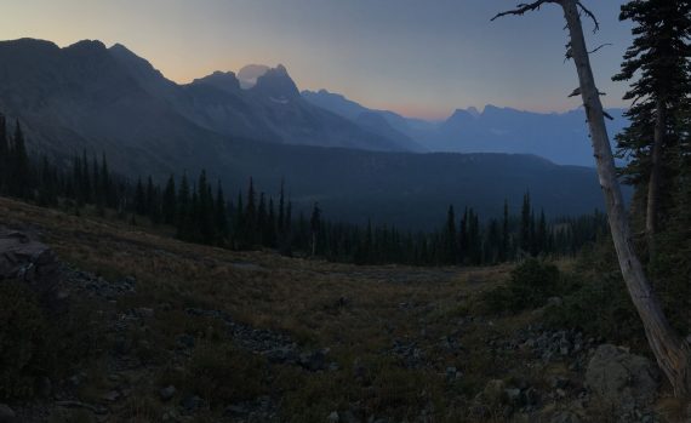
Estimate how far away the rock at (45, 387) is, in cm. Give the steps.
Edge pixels: (45, 377), (45, 398)
Actual span ≈ 35.0 cm
Apparent span = 398 − 377 = 21 px
Focal length ≈ 470 px
Depth = focal length × actual span ÷ apparent span = 470 × 35.0 ÷ 21 = 783.3 cm
